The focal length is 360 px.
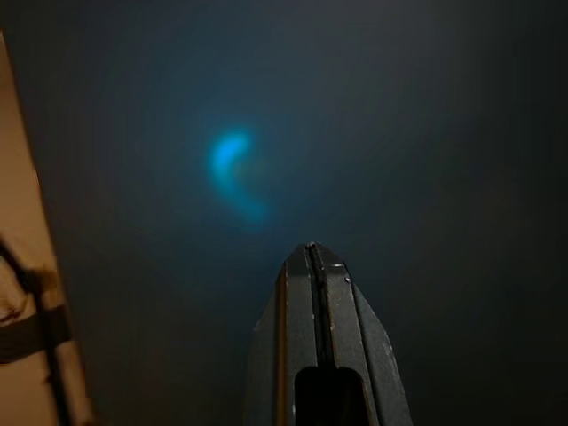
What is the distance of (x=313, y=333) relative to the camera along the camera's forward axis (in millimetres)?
75

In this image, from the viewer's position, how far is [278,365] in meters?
0.070

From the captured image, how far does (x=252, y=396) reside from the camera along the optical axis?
67 millimetres

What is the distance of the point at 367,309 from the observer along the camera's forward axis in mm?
82

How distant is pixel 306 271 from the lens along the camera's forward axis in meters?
0.090

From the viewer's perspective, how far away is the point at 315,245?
101 millimetres

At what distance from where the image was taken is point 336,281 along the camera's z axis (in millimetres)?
87

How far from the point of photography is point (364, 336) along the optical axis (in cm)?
7.6

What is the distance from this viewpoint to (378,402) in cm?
6.5
